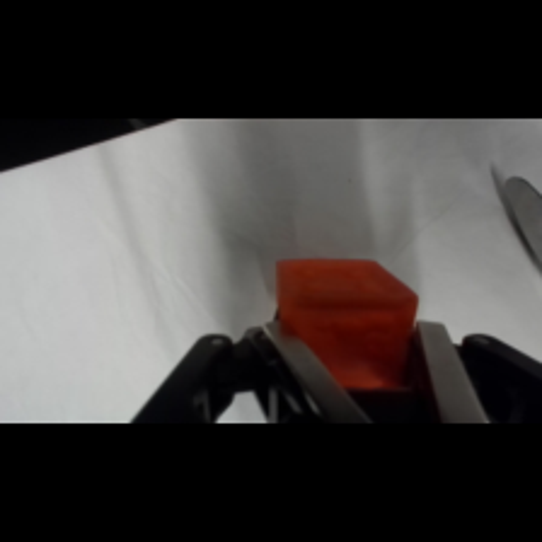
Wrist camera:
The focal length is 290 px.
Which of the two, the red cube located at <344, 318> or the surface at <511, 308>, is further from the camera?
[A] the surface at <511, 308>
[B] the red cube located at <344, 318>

[A]

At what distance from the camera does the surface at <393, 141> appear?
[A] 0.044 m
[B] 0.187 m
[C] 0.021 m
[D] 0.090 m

[B]

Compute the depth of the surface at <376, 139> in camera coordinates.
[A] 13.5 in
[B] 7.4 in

[B]

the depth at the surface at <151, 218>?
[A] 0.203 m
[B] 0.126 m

[A]

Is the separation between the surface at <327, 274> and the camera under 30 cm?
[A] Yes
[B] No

[A]

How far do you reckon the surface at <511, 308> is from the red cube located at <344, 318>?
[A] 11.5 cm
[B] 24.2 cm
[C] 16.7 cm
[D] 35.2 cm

[C]

